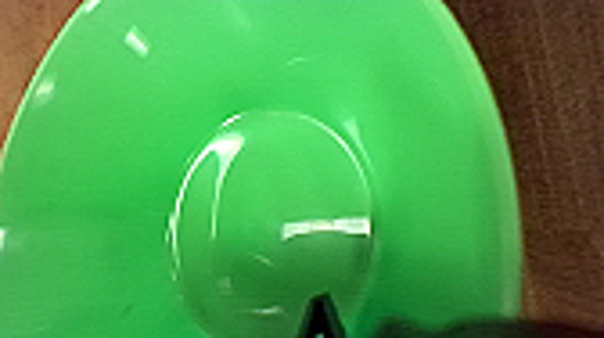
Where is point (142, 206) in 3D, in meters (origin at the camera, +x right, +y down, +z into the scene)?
(-0.096, 0.023, 0.195)

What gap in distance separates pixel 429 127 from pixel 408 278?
5.2 centimetres

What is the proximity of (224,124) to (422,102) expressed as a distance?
135 mm

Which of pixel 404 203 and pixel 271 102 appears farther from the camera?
pixel 271 102

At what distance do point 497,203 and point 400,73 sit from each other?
48mm

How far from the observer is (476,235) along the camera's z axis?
0.079 metres

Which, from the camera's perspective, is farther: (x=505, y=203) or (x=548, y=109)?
(x=548, y=109)

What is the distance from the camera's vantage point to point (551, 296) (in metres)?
0.106

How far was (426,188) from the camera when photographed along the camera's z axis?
102 mm

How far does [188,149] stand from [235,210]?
49mm

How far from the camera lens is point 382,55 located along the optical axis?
4.00 inches

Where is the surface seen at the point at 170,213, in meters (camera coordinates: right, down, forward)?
(-0.082, 0.029, 0.205)

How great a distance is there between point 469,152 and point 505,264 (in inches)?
1.01

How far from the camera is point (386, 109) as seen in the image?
11.3 cm

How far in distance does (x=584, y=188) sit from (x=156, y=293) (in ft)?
0.680

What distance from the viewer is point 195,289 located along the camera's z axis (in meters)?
0.199

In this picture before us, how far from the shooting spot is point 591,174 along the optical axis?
9.8 cm

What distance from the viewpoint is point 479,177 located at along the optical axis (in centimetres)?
7.4

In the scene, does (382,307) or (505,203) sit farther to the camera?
(382,307)

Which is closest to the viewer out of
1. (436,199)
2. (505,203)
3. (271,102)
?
(505,203)

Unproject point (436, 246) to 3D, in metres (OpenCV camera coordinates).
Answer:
(0.040, 0.023, 0.097)

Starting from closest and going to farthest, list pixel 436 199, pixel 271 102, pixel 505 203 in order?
pixel 505 203, pixel 436 199, pixel 271 102

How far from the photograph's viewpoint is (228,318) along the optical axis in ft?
0.628
